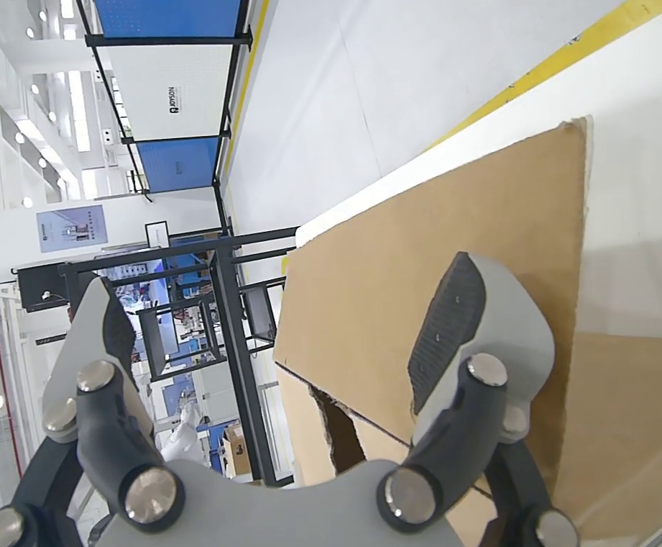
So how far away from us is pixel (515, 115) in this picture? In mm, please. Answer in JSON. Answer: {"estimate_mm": 238}
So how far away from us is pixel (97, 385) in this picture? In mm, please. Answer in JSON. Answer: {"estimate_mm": 74}
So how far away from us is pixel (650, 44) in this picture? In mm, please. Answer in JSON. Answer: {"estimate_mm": 159}
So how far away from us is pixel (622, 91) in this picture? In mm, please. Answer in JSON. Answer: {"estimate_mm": 176}
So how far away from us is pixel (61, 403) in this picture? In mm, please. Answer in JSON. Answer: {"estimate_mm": 76}
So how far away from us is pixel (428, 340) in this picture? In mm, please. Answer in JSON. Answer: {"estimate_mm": 102}
